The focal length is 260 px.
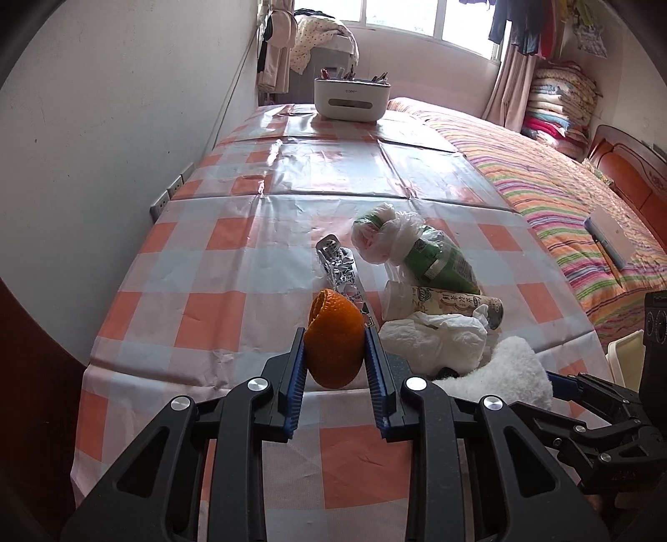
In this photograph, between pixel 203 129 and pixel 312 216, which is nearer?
pixel 312 216

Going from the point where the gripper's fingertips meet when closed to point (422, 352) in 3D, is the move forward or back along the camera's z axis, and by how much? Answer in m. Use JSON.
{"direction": "forward", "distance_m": 0.024}

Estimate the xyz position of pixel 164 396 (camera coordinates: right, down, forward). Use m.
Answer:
(-0.121, 0.086, 0.138)

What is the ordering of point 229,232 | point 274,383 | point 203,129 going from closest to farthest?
point 274,383 → point 229,232 → point 203,129

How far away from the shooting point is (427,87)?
1.945 m

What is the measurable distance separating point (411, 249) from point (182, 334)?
19.3cm

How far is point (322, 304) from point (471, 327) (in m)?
0.107

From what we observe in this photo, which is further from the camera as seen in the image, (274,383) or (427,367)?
(427,367)

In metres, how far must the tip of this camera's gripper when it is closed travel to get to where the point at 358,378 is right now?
0.053

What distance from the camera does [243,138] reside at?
0.482 meters

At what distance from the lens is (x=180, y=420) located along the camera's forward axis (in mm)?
56

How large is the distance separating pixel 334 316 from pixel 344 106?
2.105ft

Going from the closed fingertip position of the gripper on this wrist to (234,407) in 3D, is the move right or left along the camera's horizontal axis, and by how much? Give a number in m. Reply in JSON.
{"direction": "left", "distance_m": 0.030}

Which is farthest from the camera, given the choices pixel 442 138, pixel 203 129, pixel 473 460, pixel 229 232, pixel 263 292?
pixel 203 129

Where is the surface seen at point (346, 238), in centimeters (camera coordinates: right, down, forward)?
(1.2, -3.8, 26.5)

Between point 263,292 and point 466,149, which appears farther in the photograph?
point 466,149

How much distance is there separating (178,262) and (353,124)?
55.3 cm

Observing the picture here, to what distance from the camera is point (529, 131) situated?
5.719 feet

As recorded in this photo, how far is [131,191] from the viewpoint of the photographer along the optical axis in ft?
1.311

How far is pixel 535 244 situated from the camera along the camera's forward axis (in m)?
0.297

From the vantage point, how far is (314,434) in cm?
13.7

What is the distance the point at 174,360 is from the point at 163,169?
22.59 inches

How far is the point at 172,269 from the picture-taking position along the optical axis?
0.219m

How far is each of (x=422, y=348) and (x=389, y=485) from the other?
0.304 feet

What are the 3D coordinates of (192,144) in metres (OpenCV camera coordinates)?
(-0.437, -0.401, 0.631)

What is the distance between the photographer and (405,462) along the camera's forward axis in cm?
12.4

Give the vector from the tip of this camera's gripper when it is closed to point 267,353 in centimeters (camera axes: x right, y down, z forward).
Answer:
(-4.8, 2.1, 4.3)
